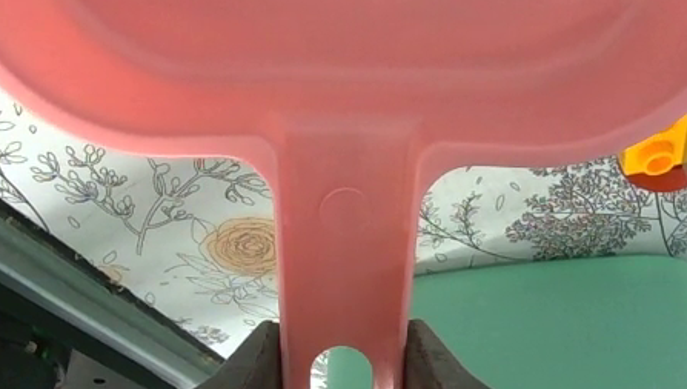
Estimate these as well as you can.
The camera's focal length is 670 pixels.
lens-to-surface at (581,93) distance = 124 mm
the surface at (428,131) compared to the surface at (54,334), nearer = the surface at (428,131)
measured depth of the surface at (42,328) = 290 mm
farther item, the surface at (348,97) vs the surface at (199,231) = the surface at (199,231)
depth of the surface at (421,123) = 118 mm
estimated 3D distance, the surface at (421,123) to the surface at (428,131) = 2 mm
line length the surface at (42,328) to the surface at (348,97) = 225 mm
